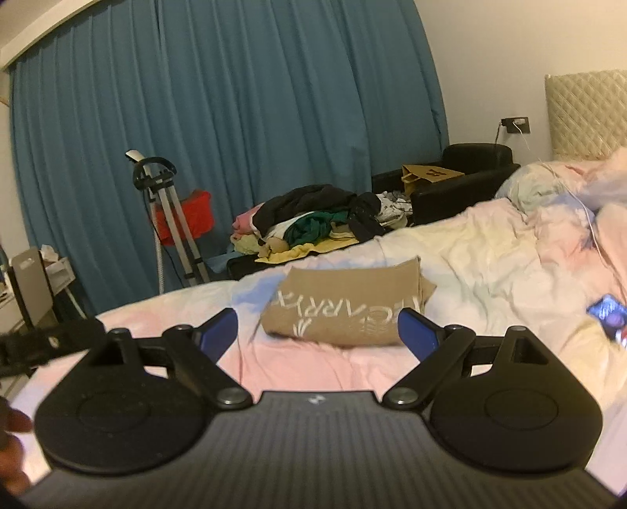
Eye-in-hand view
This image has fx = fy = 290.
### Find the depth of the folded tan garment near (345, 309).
About 1.5 feet.

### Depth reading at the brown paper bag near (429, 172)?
About 5.0 feet.

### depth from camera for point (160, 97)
About 4.3 feet.

